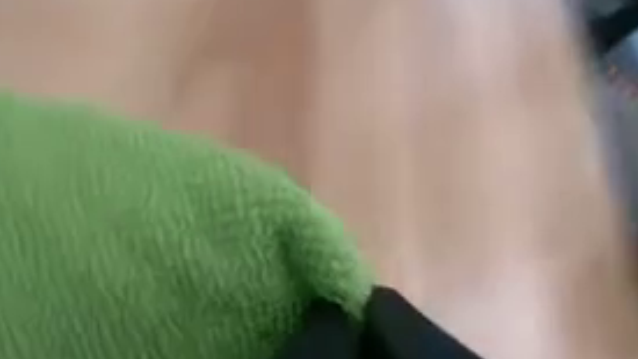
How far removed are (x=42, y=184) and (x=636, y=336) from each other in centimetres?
27.8

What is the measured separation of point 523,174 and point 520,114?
0.039m

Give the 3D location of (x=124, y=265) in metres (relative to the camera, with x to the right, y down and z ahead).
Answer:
(-0.032, 0.014, 0.122)

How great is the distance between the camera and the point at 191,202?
0.403 feet

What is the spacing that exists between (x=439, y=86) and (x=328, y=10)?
6.1 cm

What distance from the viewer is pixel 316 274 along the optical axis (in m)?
0.109

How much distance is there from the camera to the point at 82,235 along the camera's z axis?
0.415ft

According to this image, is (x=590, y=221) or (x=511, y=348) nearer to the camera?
(x=511, y=348)

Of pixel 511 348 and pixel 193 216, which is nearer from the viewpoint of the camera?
pixel 193 216

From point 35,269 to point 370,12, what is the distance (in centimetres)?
22.5

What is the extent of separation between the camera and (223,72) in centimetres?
24.6

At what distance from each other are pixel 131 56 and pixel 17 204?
0.101m

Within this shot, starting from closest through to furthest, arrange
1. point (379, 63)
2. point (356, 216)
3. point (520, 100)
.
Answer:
point (356, 216) < point (379, 63) < point (520, 100)

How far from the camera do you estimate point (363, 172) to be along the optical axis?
26.6 cm

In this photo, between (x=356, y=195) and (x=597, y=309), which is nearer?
(x=356, y=195)

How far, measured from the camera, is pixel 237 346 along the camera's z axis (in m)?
0.115

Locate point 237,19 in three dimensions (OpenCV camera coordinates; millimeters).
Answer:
(-29, -56, 264)

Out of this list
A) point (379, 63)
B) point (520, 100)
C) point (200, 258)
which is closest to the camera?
point (200, 258)

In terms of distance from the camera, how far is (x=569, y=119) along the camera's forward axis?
0.391m

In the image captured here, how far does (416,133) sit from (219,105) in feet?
0.306

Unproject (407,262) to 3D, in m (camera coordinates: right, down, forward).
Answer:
(0.030, 0.029, 0.257)

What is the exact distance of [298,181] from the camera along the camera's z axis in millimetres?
242

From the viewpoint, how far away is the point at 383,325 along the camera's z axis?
92 millimetres
